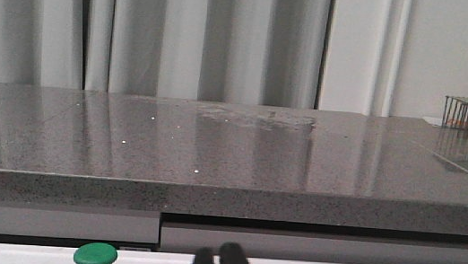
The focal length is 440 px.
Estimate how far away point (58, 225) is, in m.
0.56
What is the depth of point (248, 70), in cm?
115.0
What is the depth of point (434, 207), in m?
0.55
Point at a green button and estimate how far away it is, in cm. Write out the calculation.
Location: (92, 256)
Edge pixels: (73, 255), (117, 255)
Size in the image = 117 - 73 = 44 px
Physical size ~ 3.7 cm
Depth = focal length * physical size / size in the image = 440 * 3.7 / 44 = 37.0 cm
